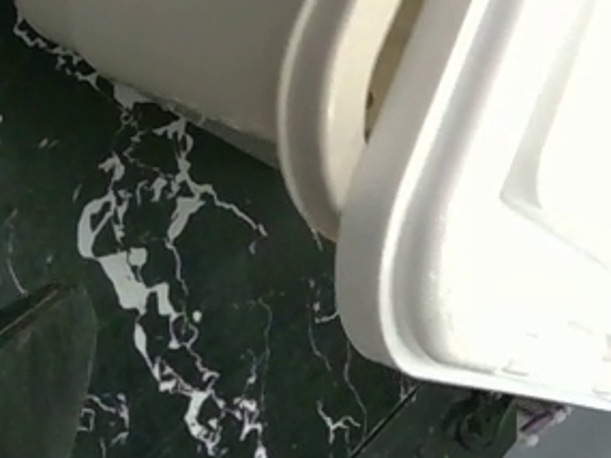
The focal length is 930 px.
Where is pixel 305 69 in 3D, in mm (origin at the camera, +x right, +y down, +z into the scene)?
(0, -27, 158)

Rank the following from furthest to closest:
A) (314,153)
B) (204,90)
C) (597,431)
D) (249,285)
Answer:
(597,431), (249,285), (204,90), (314,153)

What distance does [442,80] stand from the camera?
161mm

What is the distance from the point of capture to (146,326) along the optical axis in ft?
1.132

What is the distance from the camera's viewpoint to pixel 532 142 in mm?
188

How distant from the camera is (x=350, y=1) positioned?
0.154 meters

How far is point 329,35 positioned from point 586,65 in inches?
2.76

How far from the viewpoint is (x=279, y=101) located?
16.1 cm

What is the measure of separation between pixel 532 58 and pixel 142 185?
178mm

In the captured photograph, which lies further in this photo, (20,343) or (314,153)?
(314,153)

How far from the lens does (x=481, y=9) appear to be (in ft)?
0.536

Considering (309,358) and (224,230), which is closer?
(224,230)

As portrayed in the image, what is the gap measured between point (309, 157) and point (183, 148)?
176mm

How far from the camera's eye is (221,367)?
0.384 metres

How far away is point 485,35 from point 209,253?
208 millimetres

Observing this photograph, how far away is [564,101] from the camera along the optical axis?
0.633ft

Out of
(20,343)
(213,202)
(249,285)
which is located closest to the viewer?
(20,343)

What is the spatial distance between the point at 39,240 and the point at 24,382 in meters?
0.184

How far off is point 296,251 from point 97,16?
19.1 cm

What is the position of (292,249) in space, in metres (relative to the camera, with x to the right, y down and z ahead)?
(-0.005, 0.008, 0.395)

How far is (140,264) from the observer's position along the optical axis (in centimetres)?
33.5

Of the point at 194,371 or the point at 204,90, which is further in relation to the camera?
the point at 194,371

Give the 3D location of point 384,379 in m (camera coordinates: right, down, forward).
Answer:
(0.042, 0.078, 0.486)
